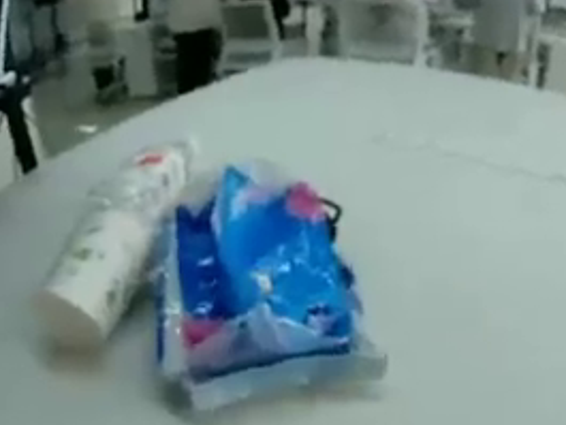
Question: what depth is the spot at pixel (139, 246) at
Answer: 292mm.

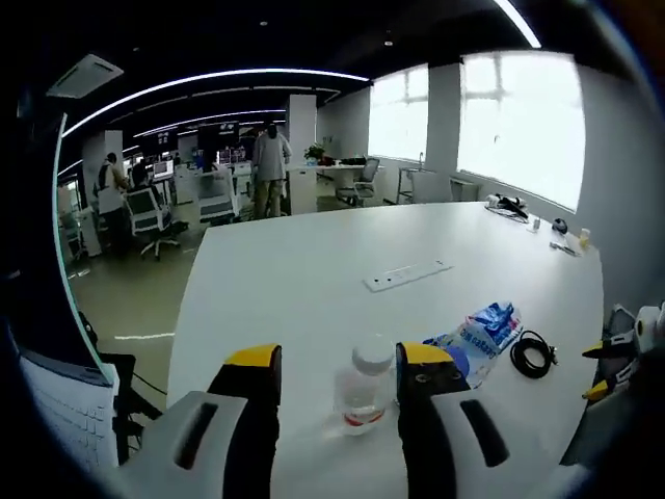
Question: what depth is the spot at pixel (325, 95) at
Answer: 5093mm.

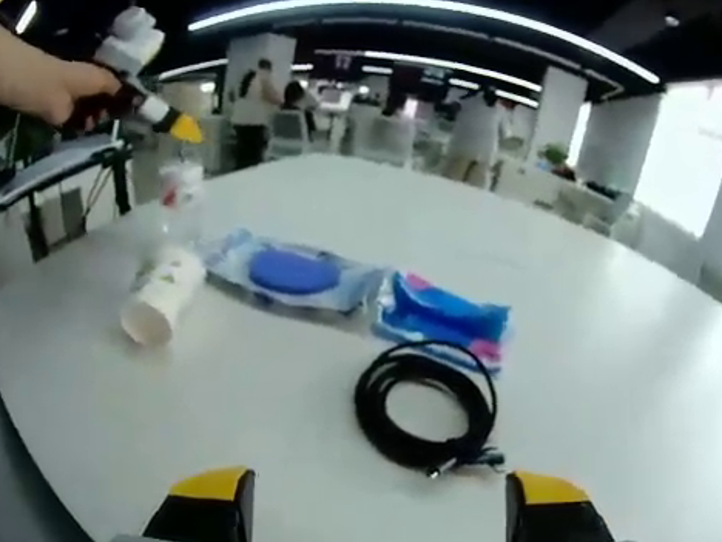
Question: what depth is the spot at pixel (389, 397) at
Answer: 235mm.

